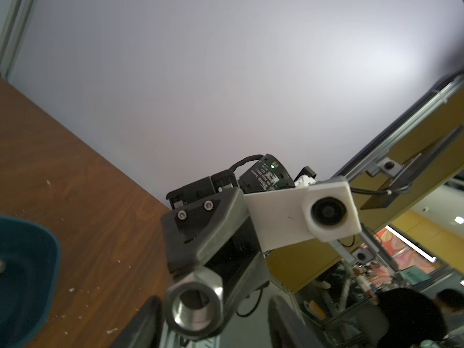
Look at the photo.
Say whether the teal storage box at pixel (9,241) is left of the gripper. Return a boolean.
true
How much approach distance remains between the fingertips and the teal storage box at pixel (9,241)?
150 millimeters
